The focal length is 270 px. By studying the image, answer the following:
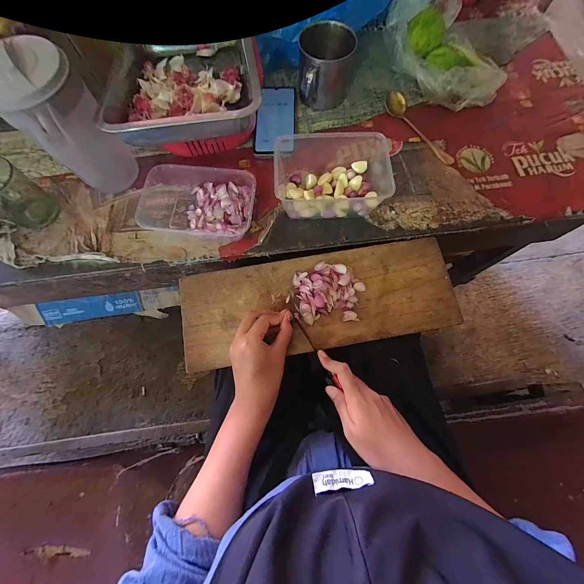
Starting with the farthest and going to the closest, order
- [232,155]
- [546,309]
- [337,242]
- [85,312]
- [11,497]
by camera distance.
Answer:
1. [546,309]
2. [85,312]
3. [11,497]
4. [232,155]
5. [337,242]

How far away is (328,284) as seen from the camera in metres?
0.411

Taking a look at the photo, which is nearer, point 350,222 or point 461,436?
point 350,222

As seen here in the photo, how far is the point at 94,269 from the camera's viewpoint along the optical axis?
1.411 feet

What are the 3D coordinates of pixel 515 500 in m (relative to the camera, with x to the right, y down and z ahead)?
(0.390, 0.364, 0.473)

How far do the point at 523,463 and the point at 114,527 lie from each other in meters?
0.774

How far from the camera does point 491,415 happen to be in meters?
0.549

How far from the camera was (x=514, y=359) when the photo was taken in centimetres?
100.9

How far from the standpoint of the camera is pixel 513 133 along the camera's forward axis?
507 millimetres

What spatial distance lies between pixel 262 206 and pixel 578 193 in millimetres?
554

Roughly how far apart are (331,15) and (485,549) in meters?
0.721

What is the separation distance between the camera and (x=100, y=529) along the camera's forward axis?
0.516 meters

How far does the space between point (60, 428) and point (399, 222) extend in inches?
49.74

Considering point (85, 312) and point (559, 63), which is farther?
point (85, 312)

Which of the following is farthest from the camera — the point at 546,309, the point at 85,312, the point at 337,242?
the point at 546,309

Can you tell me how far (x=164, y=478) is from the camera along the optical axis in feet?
1.774

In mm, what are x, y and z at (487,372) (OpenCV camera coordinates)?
(718, 298, 998)

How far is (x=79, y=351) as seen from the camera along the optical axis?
3.473 feet

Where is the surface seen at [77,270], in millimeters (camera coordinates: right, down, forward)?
(-341, -33, 431)

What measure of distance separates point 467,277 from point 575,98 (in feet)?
1.673

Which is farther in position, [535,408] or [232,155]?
[535,408]

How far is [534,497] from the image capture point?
1.563 ft

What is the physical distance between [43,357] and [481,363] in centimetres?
166.3
